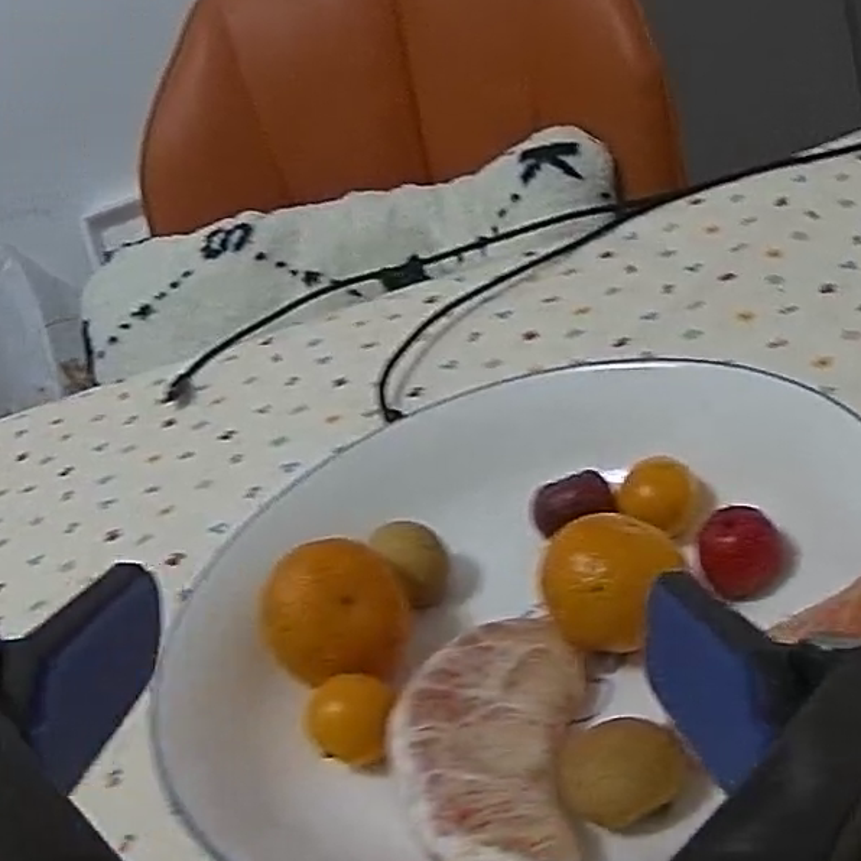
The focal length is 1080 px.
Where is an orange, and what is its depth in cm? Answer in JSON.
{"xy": [595, 577], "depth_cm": 26.5}
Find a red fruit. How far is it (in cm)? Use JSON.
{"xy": [740, 551], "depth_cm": 26.9}
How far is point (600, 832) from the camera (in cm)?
22.2
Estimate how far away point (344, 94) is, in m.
0.908
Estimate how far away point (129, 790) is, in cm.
29.3
